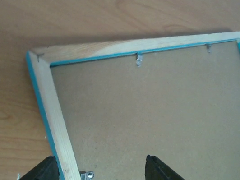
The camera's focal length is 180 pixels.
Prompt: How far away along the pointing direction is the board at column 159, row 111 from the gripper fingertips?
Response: Approx. 151 millimeters.

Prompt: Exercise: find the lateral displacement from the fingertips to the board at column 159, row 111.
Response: It's 82 millimeters to the right.

